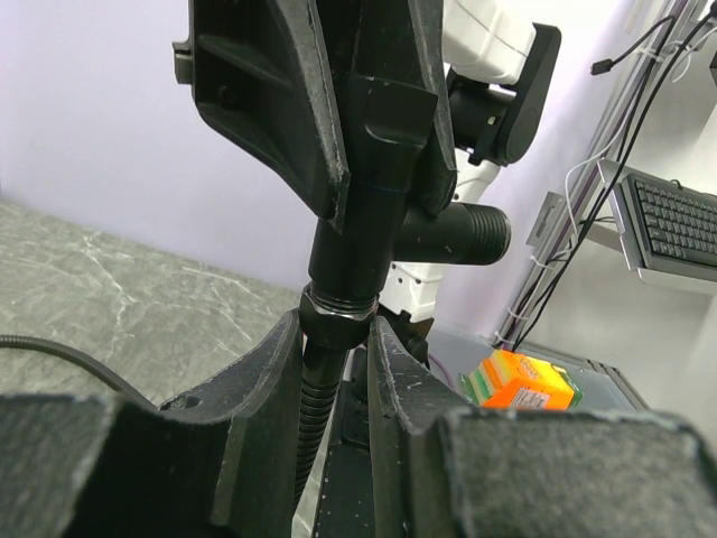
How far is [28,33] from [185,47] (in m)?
0.817

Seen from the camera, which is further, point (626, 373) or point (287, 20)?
point (626, 373)

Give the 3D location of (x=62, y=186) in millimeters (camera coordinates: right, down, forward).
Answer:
(-556, -161, 818)

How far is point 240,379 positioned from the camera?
8.9cm

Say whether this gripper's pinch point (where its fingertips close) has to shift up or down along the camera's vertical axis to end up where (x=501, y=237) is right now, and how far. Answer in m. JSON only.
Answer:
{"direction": "up", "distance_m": 0.029}

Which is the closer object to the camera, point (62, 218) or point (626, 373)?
point (62, 218)

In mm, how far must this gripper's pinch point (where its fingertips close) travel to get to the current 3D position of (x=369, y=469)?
392

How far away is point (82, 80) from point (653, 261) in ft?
3.094

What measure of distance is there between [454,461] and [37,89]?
3.203 feet

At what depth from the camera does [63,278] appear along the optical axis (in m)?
0.634

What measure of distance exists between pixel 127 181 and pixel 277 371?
0.842 m

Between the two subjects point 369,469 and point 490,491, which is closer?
point 490,491

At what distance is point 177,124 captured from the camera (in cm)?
76.4

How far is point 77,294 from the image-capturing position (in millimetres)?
612

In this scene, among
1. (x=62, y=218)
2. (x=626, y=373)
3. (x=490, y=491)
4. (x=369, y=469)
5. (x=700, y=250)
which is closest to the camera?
(x=490, y=491)

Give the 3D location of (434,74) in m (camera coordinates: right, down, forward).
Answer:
(0.022, -0.056, 0.123)

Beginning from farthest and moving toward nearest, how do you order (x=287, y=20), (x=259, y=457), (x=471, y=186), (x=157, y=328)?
(x=157, y=328)
(x=471, y=186)
(x=287, y=20)
(x=259, y=457)

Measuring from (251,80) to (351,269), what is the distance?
0.239 ft

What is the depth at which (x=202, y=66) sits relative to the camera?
144mm

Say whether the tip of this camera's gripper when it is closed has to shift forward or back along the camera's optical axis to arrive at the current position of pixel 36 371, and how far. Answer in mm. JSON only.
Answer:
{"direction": "forward", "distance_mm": 320}

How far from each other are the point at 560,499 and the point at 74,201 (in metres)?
0.981

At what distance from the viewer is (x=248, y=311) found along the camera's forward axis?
0.707 metres

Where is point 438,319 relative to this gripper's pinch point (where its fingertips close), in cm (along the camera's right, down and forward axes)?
(16.9, 7.8, 72.7)

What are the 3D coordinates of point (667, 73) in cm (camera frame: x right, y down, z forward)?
(45.1, -28.8, 63.0)

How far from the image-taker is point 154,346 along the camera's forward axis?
56.1cm

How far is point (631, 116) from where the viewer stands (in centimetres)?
66.3

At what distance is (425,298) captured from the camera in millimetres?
505
